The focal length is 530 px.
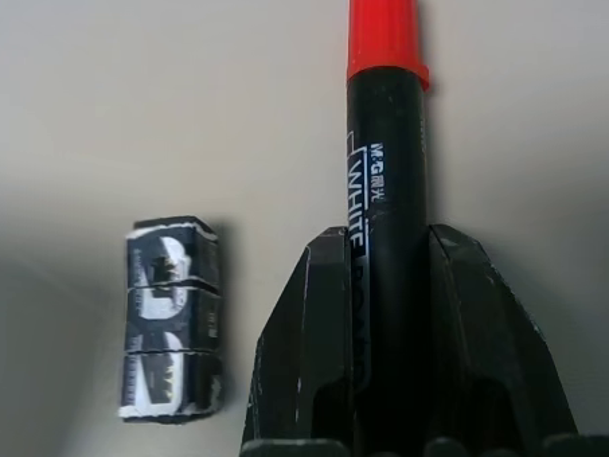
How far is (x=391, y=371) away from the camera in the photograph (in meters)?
0.10

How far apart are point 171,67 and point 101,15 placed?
0.03 meters

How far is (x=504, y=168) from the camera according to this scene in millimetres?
118

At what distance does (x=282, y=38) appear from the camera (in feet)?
0.46

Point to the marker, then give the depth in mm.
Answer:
[385, 161], 110 mm

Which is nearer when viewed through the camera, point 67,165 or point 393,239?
point 393,239

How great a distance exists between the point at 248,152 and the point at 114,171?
35 millimetres

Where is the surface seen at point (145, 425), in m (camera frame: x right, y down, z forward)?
(-0.034, 0.043, 0.119)

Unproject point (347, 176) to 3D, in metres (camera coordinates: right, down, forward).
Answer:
(0.010, -0.011, 0.117)

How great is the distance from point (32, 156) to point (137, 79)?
34 millimetres

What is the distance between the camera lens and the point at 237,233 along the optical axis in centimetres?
12.6

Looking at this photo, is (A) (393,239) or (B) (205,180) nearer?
(A) (393,239)

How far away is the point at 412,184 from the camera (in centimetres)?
11.0

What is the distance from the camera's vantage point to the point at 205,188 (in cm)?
13.1

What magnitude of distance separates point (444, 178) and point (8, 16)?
0.437 ft

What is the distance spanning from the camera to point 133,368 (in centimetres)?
11.0

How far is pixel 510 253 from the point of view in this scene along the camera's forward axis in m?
0.11
